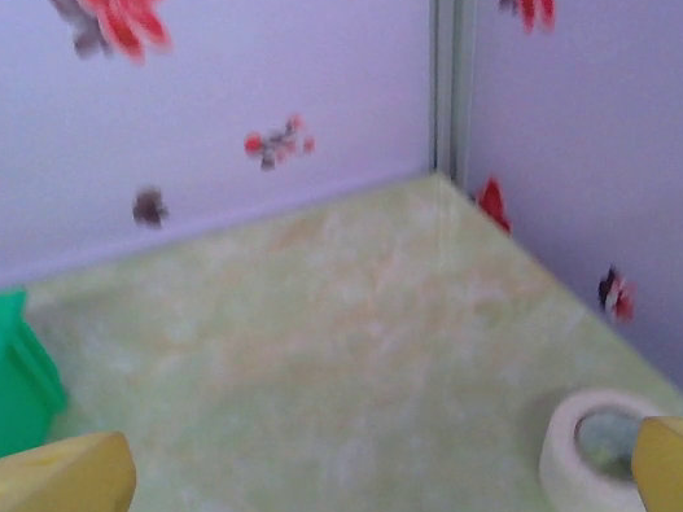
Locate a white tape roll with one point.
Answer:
(595, 459)

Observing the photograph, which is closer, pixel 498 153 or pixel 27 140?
pixel 27 140

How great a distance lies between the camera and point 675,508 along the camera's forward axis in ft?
0.259

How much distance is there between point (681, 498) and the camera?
3.04 inches

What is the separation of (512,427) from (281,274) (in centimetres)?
22.1

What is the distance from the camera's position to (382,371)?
1.112ft

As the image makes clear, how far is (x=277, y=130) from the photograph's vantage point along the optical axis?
0.495m

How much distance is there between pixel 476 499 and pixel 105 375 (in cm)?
26.1

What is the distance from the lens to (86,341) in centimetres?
39.2

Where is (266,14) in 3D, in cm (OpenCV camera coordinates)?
(-6.4, -20.7, 43.4)

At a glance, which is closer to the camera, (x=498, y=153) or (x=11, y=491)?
(x=11, y=491)

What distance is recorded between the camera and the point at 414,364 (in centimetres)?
34.0

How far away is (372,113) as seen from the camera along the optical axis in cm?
51.8

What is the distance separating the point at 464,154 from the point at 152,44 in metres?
0.323

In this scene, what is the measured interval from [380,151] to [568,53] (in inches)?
8.83

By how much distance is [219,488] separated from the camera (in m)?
0.287

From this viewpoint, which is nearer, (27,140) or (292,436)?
(292,436)

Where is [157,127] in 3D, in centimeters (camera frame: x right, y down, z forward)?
(-16.4, -11.5, 45.8)
